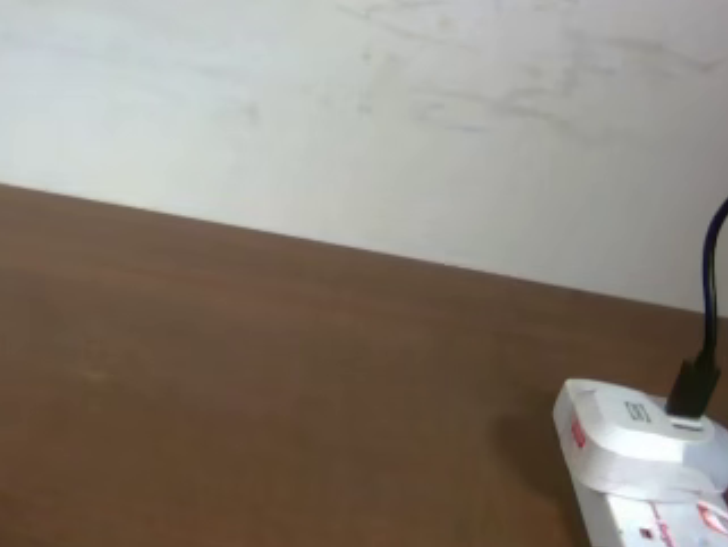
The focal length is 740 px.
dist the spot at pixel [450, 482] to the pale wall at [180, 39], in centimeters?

38.8 centimeters

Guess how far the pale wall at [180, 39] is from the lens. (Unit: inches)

22.3 inches

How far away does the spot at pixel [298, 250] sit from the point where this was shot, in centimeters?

61.1 centimeters

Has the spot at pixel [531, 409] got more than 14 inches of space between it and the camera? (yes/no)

Yes

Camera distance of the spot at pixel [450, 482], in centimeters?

39.2 centimeters

